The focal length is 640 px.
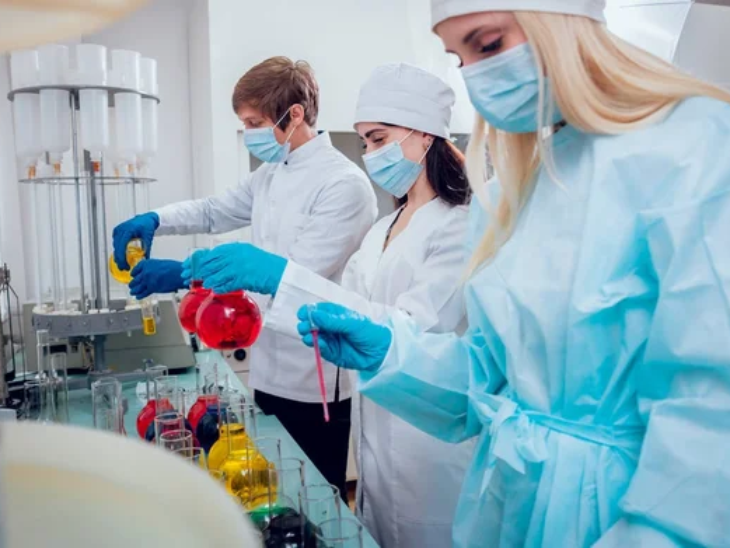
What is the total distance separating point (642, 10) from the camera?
2.39 metres

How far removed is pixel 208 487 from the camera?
0.24 metres

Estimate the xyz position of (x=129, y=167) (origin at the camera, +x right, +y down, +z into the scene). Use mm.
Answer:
(-711, -322, 1924)

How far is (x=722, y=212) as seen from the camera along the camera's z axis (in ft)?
2.41

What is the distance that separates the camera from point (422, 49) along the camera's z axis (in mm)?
3167

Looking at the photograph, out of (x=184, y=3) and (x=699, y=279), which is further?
(x=184, y=3)

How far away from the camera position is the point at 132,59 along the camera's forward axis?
5.85 ft

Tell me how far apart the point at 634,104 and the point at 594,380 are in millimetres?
377

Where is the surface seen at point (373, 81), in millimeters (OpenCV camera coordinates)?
(22, -495, 1653)

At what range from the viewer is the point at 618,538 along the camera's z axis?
0.79 meters

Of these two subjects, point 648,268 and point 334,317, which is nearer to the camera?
point 648,268

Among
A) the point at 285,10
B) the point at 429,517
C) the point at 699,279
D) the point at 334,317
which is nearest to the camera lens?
the point at 699,279

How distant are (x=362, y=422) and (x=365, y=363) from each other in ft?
1.57

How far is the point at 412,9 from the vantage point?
3.10 meters

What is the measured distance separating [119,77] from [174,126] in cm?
177

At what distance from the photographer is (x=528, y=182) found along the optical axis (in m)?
1.05

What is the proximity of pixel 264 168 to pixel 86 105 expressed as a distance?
28.1 inches

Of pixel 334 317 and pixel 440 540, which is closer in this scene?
pixel 334 317

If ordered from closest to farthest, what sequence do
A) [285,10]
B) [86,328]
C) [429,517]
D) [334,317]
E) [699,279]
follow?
[699,279]
[334,317]
[429,517]
[86,328]
[285,10]

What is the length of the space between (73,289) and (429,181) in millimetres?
1134

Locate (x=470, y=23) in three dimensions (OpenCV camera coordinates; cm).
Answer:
(15, -35, 91)

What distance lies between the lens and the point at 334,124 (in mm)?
3029

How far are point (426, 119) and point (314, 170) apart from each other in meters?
0.55
